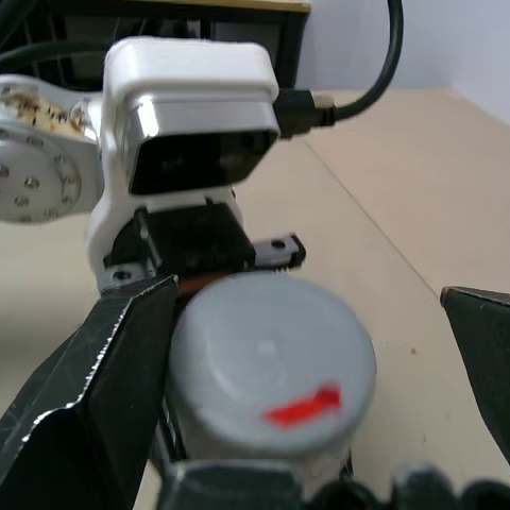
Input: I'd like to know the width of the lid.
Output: 2 inches.
